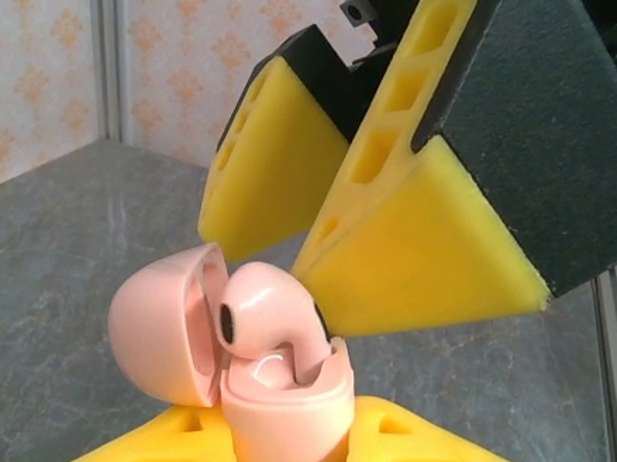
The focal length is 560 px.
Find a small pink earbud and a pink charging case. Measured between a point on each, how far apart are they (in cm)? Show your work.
Small pink earbud: pixel (268, 311), depth ≈ 8.3 cm
Pink charging case: pixel (289, 427), depth ≈ 7.4 cm
Gap in the image plane ≈ 1.5 cm
Depth gap = 8.3 − 7.4 = 0.9 cm
Straight-line distance = √(gap in the image plane² + depth gap²) = √(1.5² + 0.9²) = 1.7 cm
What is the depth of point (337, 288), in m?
0.09
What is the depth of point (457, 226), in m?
0.08
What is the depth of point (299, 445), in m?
0.07
